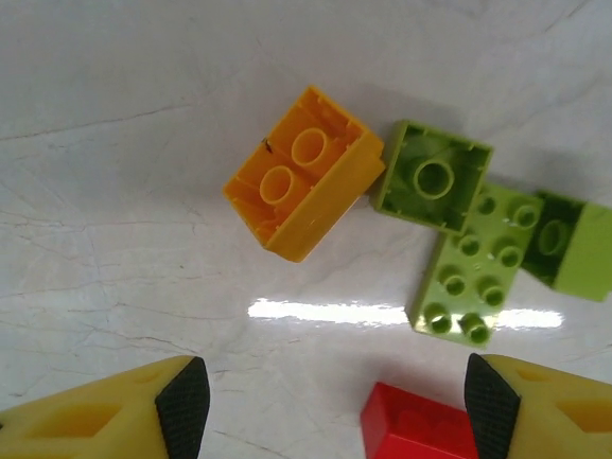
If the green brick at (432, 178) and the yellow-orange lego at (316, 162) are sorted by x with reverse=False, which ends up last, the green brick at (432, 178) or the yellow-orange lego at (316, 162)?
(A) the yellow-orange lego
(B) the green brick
(B)

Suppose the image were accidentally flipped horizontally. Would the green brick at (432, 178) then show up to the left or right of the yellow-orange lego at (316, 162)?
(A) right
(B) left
(B)

